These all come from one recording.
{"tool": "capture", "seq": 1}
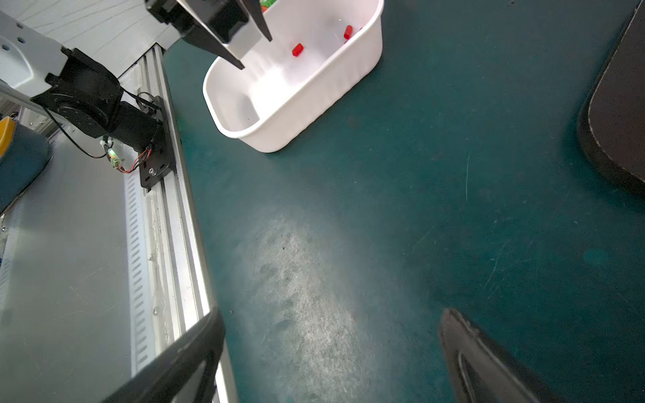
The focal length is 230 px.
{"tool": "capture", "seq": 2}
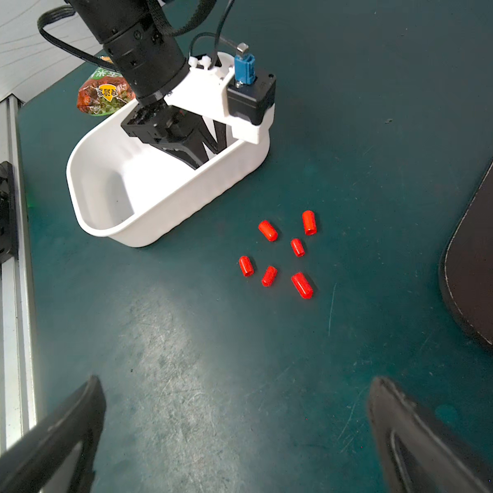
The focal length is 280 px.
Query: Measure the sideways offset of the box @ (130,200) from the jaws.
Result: Left 5.8 inches
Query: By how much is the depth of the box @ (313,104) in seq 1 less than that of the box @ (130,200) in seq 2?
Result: 4.3 inches
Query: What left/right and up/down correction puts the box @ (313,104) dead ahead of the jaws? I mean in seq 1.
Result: Left 0.8 inches; up 2.3 inches
